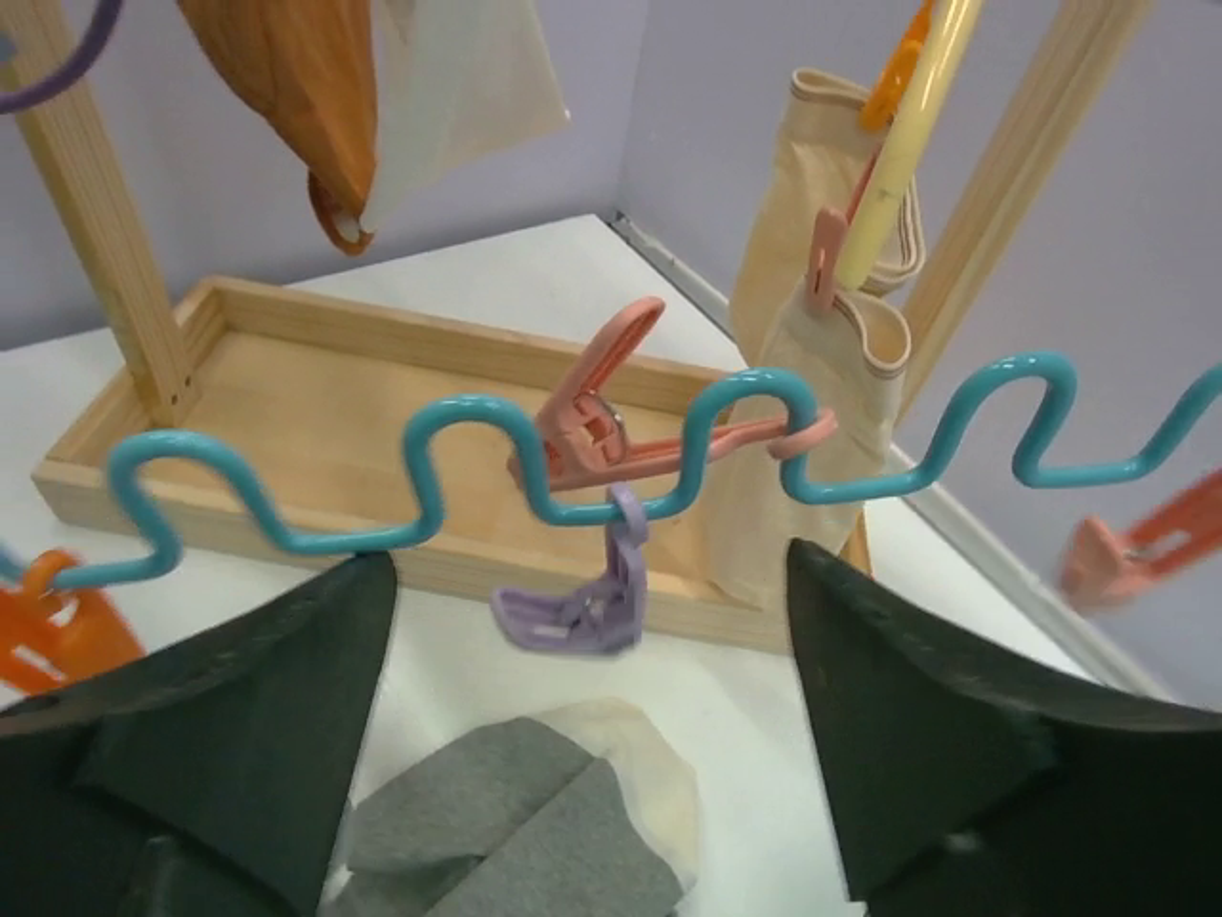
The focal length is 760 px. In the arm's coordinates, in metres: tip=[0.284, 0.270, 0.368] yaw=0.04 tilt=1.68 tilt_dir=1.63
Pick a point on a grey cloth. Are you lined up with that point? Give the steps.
Grey cloth: pixel (506, 826)
Spot straight below the gripper: below the image
Gap right in the image ≈ -0.001 m
Gap up in the image ≈ 0.073 m
Image right, in the arm's axes = (cos(yaw), sin(yaw)) = (cos(0.04), sin(0.04)) = (0.999, 0.040)
Image up, in the arm's axes = (-sin(yaw), cos(yaw)) = (-0.040, 0.999)
Move = gap right × image right + gap up × image up = -0.001 × (0.999, 0.040) + 0.073 × (-0.040, 0.999) = (-0.004, 0.073) m
Goal = tip + move = (0.284, 0.270) + (-0.004, 0.073) = (0.280, 0.343) m
Distance to move = √((-0.004)² + 0.073²) = 0.073 m
Lined up (within 0.02 m)? 0.073 ≥ 0.02, so no
